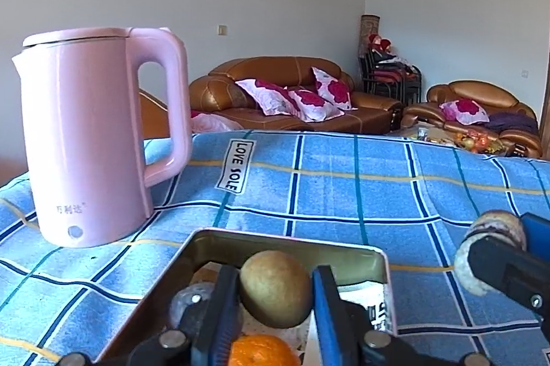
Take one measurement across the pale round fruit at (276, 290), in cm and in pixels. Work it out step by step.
Actual size ~ 2.8 cm
Edge pixels: (273, 250), (279, 328)
Size in pixels = sqrt((279 - 273)**2 + (328 - 250)**2) = 78 px
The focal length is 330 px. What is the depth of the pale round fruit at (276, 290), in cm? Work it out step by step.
Depth = focal length * actual size / size in pixels = 330 * 2.8 / 78 = 11.8 cm
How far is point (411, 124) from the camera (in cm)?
312.7
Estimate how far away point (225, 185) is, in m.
0.407
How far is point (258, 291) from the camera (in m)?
0.109
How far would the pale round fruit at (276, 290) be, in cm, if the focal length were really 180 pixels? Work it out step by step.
Depth = focal length * actual size / size in pixels = 180 * 2.8 / 78 = 6.5 cm
